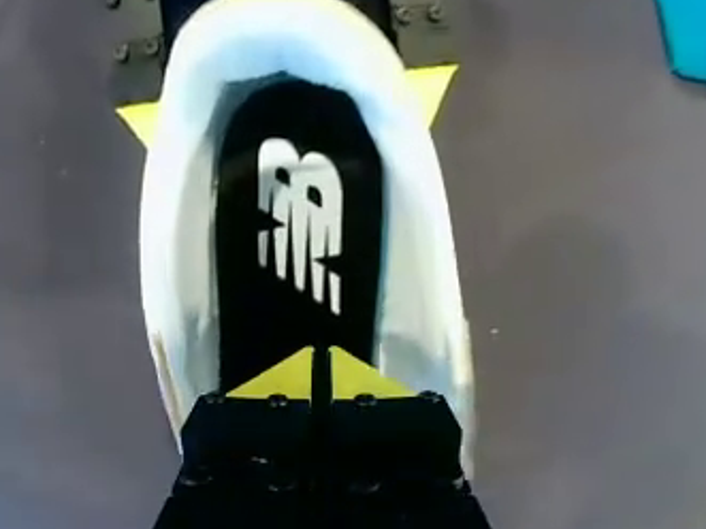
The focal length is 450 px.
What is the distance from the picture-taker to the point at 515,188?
0.674 feet

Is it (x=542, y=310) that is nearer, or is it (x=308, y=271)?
(x=308, y=271)

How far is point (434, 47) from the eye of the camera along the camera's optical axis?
136 millimetres

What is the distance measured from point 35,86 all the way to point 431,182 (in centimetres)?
20.5

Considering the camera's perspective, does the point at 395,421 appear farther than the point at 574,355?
No

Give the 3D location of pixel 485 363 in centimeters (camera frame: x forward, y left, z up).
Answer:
(21.3, -6.5, -5.0)

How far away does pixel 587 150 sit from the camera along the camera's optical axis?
0.208 metres

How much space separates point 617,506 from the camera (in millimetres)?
237

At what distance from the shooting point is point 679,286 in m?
0.224

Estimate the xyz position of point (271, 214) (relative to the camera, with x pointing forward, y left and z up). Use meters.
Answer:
(0.143, 0.026, 0.016)

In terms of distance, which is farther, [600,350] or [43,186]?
[600,350]

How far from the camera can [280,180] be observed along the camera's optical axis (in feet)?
0.465

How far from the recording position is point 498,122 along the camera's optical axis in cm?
20.2

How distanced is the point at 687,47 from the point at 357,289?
24.4cm

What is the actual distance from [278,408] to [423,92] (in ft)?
0.362

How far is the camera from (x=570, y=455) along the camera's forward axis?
0.226 meters

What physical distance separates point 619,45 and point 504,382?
19.9 cm

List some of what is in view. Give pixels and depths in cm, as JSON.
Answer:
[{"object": "black insole", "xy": [299, 220], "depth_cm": 14.2}]
